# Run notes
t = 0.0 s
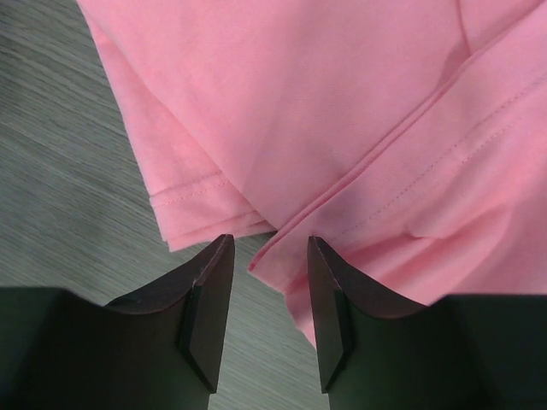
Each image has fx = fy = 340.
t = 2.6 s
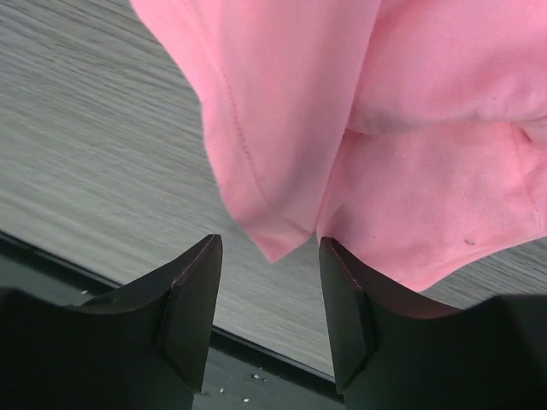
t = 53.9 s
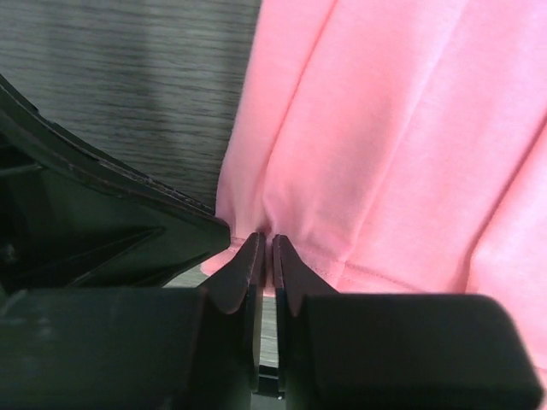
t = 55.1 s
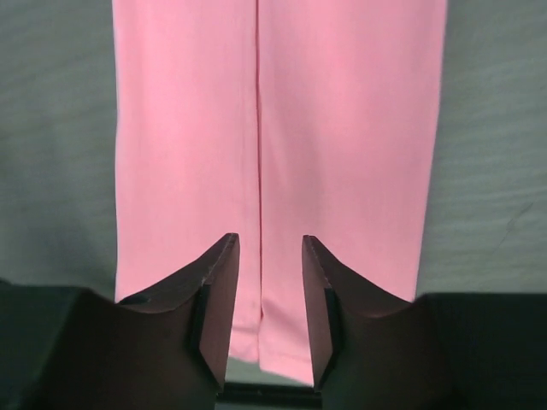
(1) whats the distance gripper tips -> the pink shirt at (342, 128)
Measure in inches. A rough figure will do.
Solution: around 4 inches
